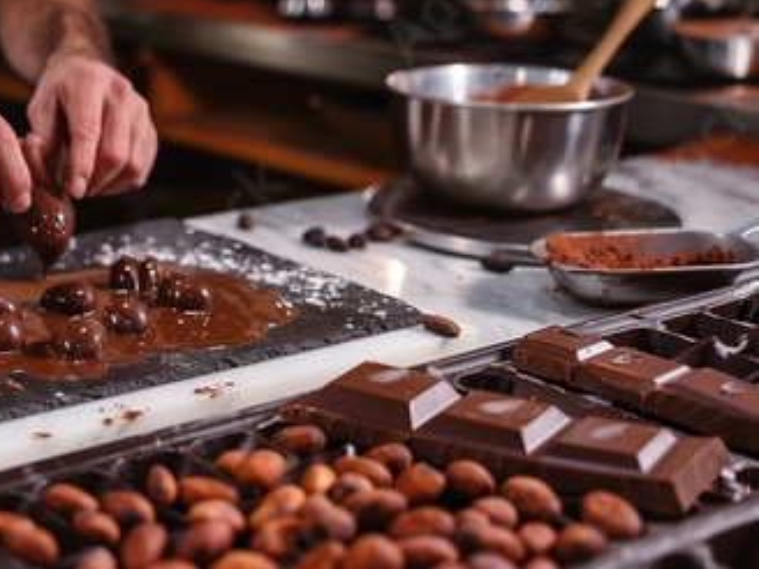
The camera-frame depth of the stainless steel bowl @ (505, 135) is 163 centimetres.
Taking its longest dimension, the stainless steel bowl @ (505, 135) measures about 17 centimetres.
